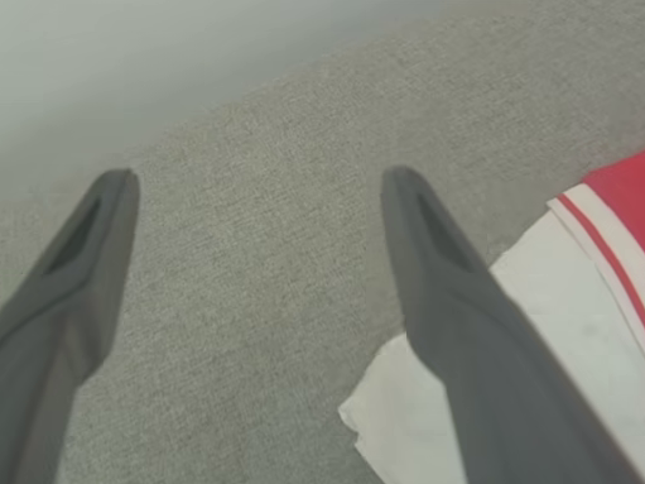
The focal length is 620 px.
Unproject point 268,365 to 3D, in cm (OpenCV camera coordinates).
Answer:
(-2.3, 5.0, 26.1)

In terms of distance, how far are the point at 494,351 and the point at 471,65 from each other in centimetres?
28.0

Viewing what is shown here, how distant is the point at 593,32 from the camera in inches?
12.95

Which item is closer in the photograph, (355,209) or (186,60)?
(355,209)

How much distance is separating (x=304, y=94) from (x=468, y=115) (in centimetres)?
9.0

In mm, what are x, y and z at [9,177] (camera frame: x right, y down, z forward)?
(-263, -52, 498)

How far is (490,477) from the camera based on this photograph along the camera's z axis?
2.85 inches

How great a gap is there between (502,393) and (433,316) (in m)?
0.016

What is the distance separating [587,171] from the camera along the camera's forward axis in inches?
11.17

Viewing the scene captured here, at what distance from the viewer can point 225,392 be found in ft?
0.848

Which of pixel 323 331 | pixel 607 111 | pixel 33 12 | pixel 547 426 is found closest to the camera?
pixel 547 426

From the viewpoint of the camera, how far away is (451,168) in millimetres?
295

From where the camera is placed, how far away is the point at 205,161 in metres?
0.324

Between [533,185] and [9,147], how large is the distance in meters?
0.398

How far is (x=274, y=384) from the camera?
0.257 meters

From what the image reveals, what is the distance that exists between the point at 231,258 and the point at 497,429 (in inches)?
8.85

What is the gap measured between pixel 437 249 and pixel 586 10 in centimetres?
31.0

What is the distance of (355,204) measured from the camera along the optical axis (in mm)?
294

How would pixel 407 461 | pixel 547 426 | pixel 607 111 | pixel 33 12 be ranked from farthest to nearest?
pixel 33 12
pixel 607 111
pixel 407 461
pixel 547 426

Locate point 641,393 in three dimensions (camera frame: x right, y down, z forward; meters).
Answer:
(0.113, 0.053, 0.235)

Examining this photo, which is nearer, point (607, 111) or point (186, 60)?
point (607, 111)

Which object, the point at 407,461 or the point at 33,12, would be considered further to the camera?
the point at 33,12

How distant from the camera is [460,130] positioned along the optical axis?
0.307 metres
